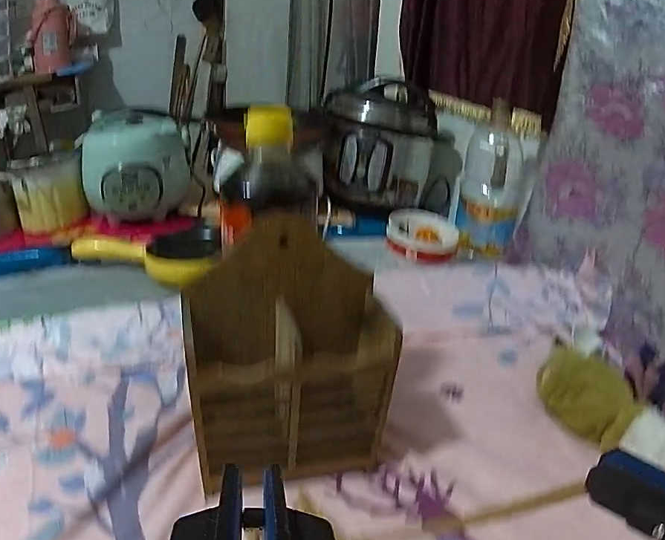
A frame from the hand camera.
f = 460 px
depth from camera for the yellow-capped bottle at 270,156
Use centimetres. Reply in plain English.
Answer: The depth of the yellow-capped bottle at 270,156 is 32 centimetres.
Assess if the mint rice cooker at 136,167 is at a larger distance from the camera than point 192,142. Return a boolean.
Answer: False
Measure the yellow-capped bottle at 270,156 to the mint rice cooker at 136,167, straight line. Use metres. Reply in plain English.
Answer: The actual distance between the yellow-capped bottle at 270,156 and the mint rice cooker at 136,167 is close to 0.55 metres.
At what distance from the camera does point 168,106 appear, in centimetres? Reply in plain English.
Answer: In camera coordinates, point 168,106 has a depth of 216 centimetres.
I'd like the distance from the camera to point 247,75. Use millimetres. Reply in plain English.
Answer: In camera coordinates, point 247,75 has a depth of 2068 millimetres.
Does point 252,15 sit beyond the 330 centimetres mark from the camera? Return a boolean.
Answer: False
